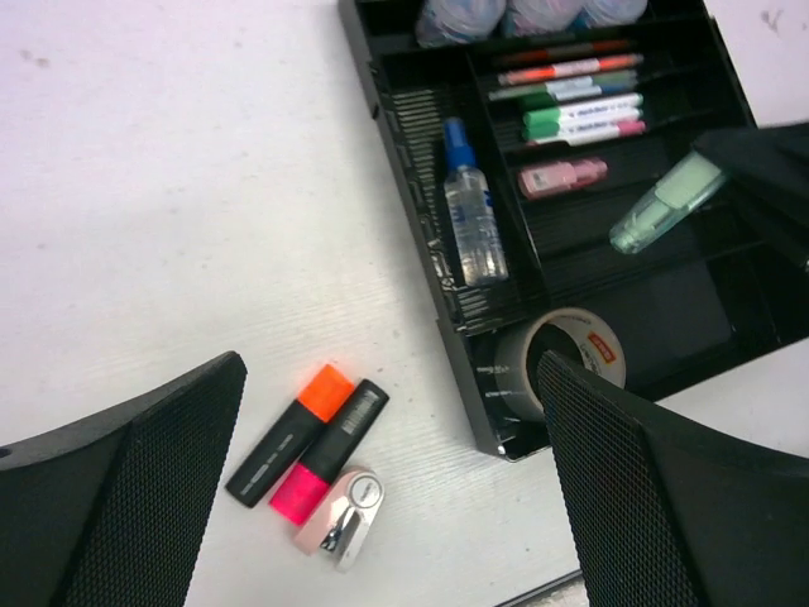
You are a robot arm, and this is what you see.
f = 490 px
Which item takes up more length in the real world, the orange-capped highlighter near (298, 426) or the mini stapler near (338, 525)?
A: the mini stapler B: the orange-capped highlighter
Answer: B
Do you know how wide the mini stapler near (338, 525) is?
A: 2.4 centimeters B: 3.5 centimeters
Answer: B
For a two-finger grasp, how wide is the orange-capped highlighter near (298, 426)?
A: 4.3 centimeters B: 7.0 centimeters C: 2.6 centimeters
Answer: C
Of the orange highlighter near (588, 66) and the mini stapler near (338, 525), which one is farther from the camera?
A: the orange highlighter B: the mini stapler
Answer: A
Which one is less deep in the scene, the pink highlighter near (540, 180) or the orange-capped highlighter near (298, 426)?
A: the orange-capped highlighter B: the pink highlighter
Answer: A
